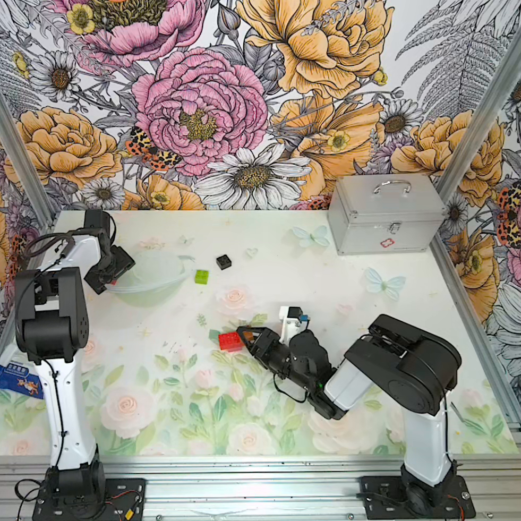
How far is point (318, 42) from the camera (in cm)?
88.8
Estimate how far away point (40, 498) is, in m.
0.755
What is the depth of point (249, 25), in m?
0.863
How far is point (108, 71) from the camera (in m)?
0.933
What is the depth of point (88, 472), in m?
0.650
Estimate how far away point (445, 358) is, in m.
0.537
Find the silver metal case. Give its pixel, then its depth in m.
(385, 213), 1.053 m
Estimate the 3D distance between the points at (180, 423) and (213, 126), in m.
0.718
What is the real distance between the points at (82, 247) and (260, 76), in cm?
57.2
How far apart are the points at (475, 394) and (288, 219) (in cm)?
66.5
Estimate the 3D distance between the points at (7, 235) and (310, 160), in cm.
84.2
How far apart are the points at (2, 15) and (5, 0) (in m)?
0.030
